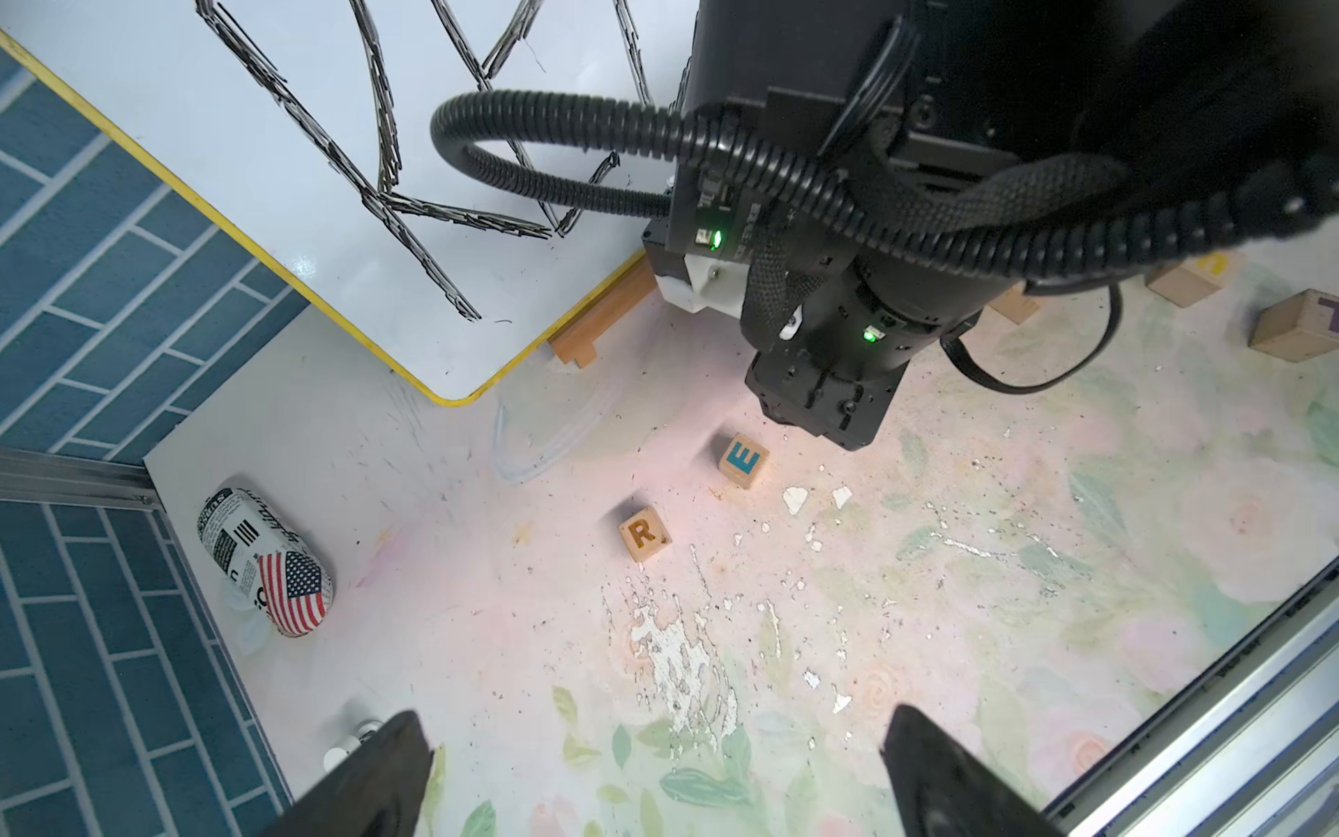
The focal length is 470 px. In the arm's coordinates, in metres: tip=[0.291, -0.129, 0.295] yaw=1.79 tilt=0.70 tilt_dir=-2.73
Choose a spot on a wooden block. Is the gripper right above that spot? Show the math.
Wooden block: at (644, 533)
Where the gripper would land: (712, 595)
Gap right in the picture ≈ -0.049 m
Gap up in the picture ≈ 0.045 m
Picture right, in the arm's axes = (cos(yaw), sin(yaw)) = (cos(1.79), sin(1.79)) = (-0.217, 0.976)
Picture up, in the arm's axes = (-sin(yaw), cos(yaw)) = (-0.976, -0.217)
Move = gap right × picture right + gap up × picture up = -0.049 × (-0.217, 0.976) + 0.045 × (-0.976, -0.217) = (-0.033, -0.058) m
Goal = tip + move = (0.291, -0.129) + (-0.033, -0.058) = (0.258, -0.187) m
Distance to move = √((-0.033)² + (-0.058)²) = 0.067 m
Lined up (within 0.02 m)? 0.067 ≥ 0.02, so no
